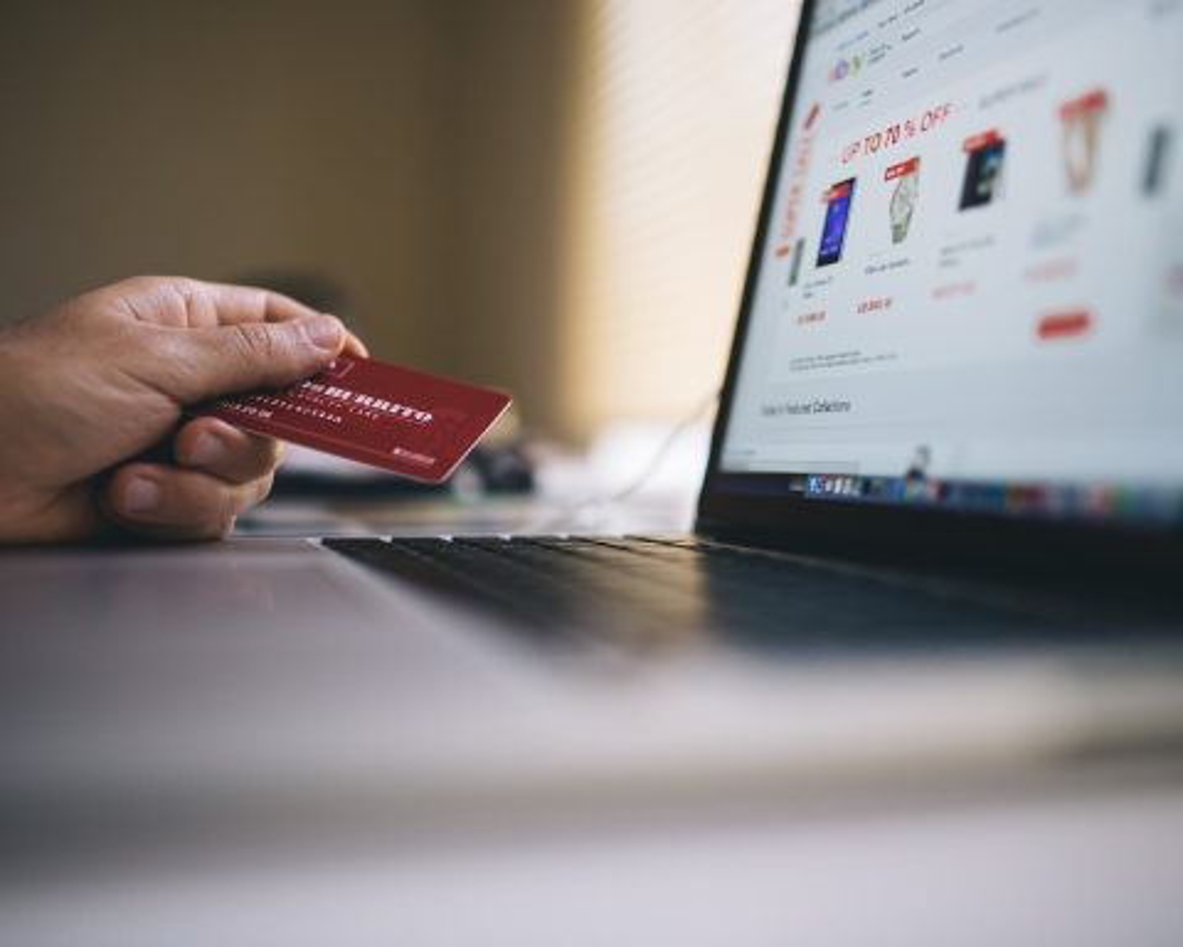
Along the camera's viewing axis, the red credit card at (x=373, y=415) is 17.3 inches out.
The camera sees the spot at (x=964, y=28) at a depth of 15.5 inches.
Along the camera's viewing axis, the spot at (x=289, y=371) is 17.5 inches out.
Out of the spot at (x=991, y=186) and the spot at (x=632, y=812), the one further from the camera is the spot at (x=991, y=186).
